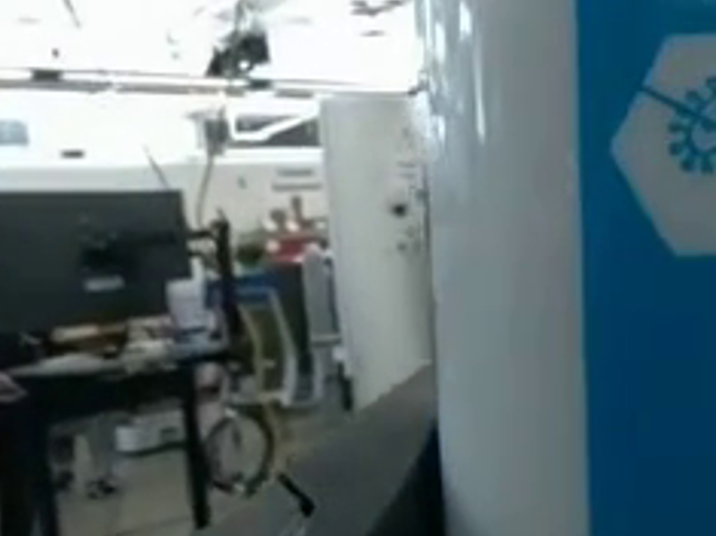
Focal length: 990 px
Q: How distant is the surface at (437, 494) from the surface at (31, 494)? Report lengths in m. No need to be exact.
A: 3.4 m.
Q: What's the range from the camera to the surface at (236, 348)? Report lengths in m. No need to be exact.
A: 3.3 m.
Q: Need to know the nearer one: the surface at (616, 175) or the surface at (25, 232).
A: The surface at (616, 175).
